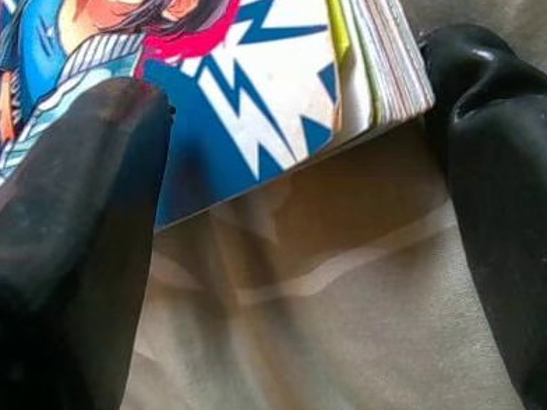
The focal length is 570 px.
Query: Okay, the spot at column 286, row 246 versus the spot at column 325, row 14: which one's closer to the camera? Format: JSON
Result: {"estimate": "spot at column 325, row 14"}
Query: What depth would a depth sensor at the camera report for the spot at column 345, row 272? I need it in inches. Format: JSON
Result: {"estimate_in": 4.5}
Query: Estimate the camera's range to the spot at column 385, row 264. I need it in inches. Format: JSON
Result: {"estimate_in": 4.3}
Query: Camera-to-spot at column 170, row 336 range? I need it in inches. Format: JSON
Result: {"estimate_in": 5.8}
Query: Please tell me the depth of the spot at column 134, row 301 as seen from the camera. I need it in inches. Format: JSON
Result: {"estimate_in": 3.1}
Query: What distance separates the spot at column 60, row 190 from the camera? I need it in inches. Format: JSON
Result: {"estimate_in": 2.4}
